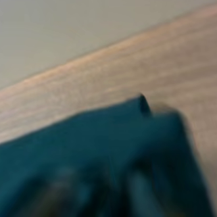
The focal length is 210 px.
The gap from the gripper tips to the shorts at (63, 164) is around 10.1 centimeters.
